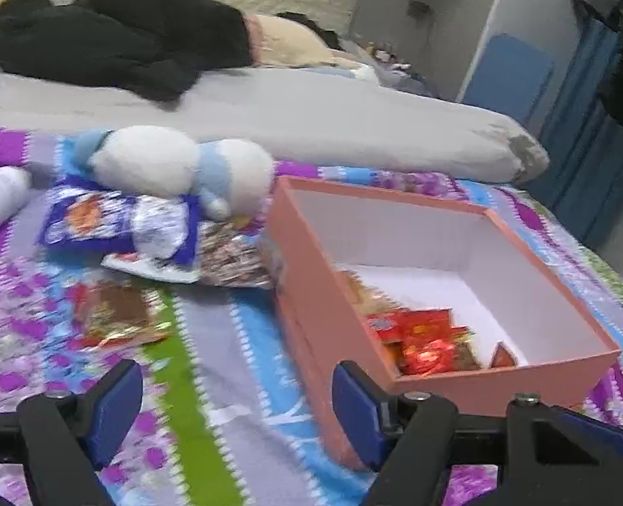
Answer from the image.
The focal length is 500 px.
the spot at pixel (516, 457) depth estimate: 7.6 centimetres
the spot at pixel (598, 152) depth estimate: 225.8 centimetres
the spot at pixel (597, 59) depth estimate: 218.5 centimetres
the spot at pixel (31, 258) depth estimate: 47.8 centimetres
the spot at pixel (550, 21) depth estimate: 206.7 centimetres
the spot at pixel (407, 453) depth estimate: 8.1 centimetres
